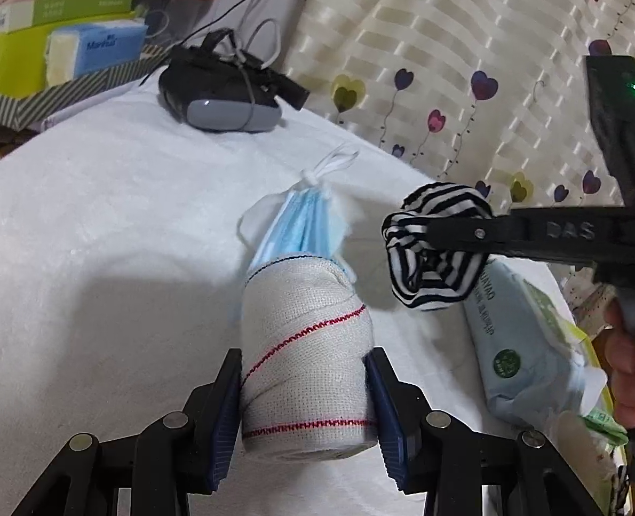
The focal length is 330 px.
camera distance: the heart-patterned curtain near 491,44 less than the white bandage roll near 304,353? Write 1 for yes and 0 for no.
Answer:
0
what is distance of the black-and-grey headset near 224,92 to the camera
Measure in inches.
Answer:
11.8 inches
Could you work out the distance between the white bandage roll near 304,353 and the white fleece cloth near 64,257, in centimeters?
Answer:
15.9 centimeters
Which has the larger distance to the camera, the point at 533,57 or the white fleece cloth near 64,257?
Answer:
the point at 533,57
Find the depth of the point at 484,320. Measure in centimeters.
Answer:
25.3 centimeters
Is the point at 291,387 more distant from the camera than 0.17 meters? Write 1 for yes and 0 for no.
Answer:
0
